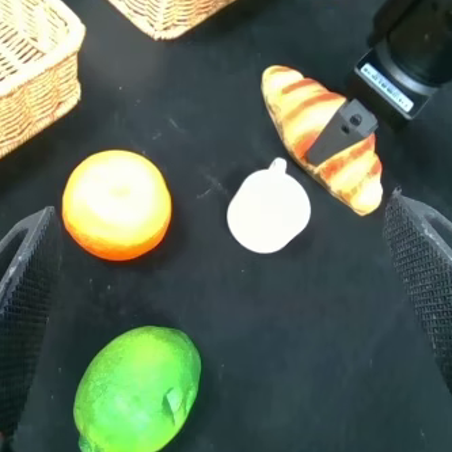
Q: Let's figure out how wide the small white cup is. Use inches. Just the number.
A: 2.4
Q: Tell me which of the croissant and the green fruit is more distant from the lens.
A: croissant
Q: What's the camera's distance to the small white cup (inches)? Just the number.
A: 12.5
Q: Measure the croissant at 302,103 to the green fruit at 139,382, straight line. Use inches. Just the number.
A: 10.3
